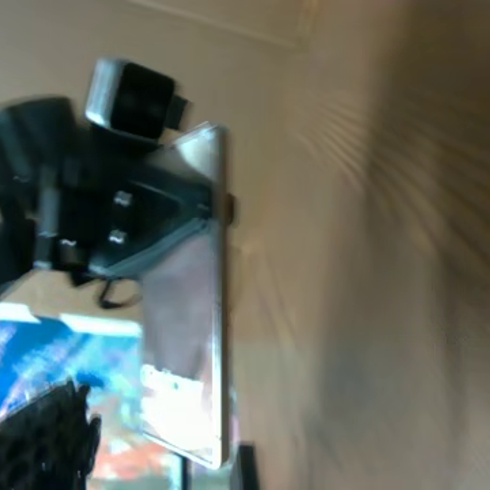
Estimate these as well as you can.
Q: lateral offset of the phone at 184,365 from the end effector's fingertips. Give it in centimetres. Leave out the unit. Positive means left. 5.4
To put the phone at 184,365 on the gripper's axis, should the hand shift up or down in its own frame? down
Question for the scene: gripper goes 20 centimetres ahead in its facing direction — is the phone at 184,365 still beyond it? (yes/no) no
